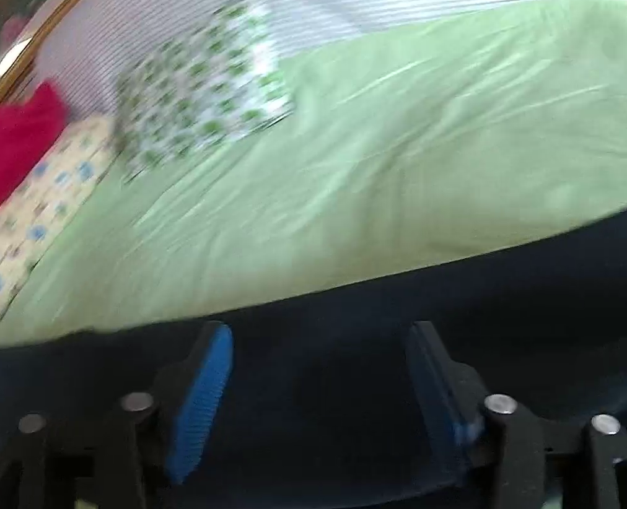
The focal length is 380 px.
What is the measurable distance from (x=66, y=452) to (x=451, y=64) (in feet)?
1.749

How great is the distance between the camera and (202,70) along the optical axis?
1.779ft

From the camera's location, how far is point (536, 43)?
375mm

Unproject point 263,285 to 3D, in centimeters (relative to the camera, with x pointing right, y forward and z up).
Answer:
(-4.1, 31.2, -2.5)

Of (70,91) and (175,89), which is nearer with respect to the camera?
(175,89)

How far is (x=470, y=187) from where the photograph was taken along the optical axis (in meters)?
0.272

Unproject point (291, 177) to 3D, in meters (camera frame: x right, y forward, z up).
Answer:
(-0.025, 0.424, 0.087)

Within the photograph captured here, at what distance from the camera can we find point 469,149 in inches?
12.09

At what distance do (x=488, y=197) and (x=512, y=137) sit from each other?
0.081m

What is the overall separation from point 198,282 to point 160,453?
293 mm

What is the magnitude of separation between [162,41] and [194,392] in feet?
2.278

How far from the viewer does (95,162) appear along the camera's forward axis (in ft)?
2.263

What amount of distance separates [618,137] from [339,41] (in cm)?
45.4

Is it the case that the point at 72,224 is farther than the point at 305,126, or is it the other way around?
the point at 72,224

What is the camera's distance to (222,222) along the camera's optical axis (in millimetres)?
409

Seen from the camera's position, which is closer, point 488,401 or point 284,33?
point 488,401

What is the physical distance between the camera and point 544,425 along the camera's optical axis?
0.071 meters

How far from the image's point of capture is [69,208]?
64.7 cm

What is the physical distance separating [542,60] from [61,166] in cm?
83.5

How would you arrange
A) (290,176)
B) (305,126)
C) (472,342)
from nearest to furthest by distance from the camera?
(472,342) < (290,176) < (305,126)

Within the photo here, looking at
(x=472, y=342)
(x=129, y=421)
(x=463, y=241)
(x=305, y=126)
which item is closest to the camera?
(x=129, y=421)

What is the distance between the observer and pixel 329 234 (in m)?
0.326

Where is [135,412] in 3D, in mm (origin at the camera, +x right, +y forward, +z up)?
(-39, 73, -36)
